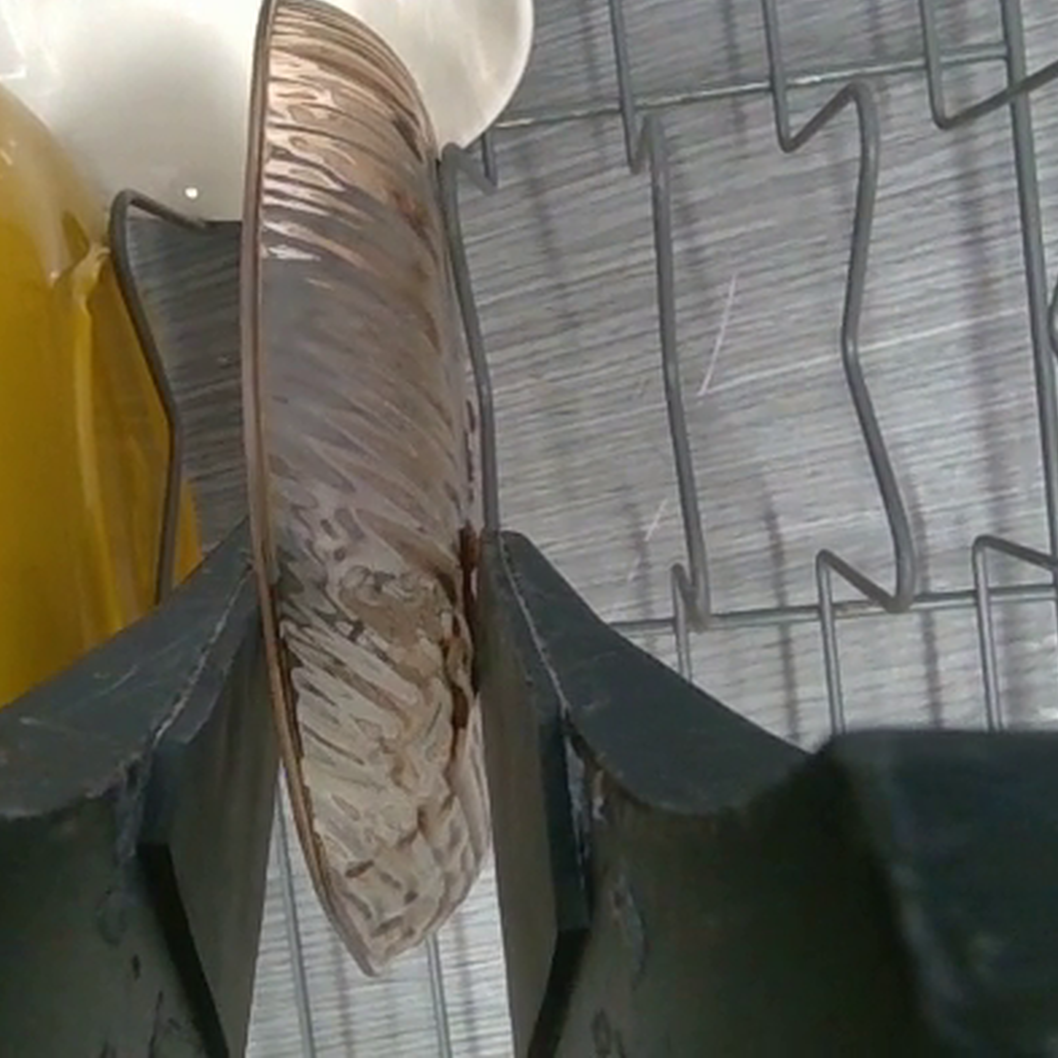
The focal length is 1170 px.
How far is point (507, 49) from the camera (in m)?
0.196
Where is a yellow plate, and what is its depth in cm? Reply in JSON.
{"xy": [4, 418], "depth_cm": 13.8}
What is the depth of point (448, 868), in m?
0.137
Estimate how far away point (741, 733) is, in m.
0.080
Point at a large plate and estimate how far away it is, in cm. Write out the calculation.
Pixel: (359, 413)
Edges: (341, 12), (382, 964)
Size in pixels = sqrt((382 - 341)**2 + (964 - 12)**2) = 953 px
Actual size ~ 11.7 cm
Distance = focal length * actual size / size in pixels = 1170 * 11.7 / 953 = 14.4 cm
